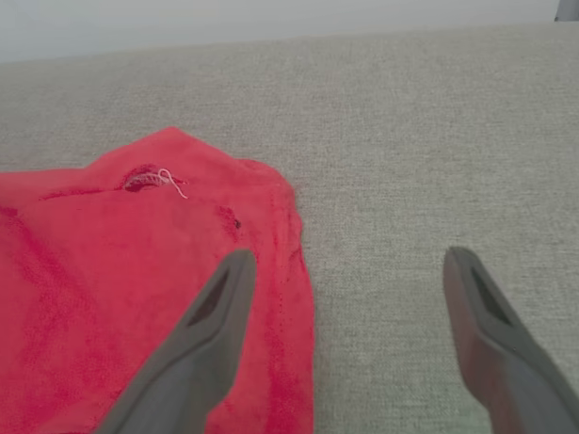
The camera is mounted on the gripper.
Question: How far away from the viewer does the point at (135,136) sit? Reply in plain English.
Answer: Depth: 27.3 centimetres.

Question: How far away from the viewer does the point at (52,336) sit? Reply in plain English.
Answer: Depth: 19.4 centimetres.

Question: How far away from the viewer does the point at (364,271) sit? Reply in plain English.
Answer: Depth: 19.4 centimetres.

